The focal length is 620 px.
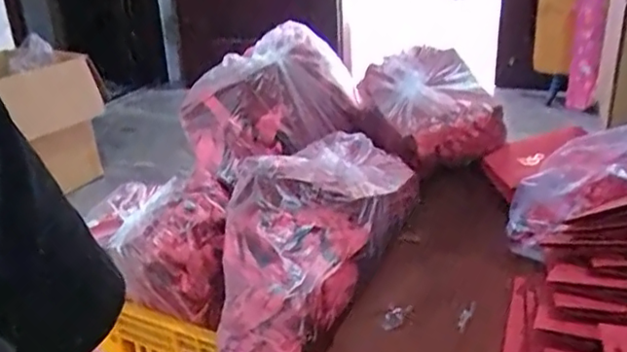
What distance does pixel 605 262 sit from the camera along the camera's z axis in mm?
492

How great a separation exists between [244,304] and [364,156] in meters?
0.22

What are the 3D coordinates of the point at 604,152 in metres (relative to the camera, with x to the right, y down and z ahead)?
(0.303, -0.025, 0.643)

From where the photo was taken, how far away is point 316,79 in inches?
33.48

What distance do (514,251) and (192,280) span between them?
0.36 metres

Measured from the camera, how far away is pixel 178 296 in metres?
0.72

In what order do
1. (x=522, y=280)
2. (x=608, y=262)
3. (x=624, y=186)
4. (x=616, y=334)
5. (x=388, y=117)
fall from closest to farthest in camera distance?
(x=616, y=334) < (x=608, y=262) < (x=522, y=280) < (x=624, y=186) < (x=388, y=117)

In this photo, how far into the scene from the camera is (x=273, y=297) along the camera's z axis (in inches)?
24.24

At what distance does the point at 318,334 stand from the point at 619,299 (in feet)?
0.91

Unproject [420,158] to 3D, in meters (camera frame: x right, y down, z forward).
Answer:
(0.137, -0.023, 0.790)

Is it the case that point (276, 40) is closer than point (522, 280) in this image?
No

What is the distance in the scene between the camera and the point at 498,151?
0.77m

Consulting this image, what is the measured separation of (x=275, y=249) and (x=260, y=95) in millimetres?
247

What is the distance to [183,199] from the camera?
0.74 metres

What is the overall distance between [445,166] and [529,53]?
215.6 cm

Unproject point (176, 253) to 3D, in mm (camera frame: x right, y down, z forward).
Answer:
(-160, 91, 723)

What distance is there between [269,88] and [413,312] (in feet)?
1.24

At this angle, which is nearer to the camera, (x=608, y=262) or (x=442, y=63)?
(x=608, y=262)

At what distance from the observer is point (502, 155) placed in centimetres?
77.0

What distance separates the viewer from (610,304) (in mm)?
457

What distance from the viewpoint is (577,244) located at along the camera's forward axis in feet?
1.70

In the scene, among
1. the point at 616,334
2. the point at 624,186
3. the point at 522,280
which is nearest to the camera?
the point at 616,334

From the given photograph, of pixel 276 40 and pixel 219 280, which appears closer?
pixel 219 280
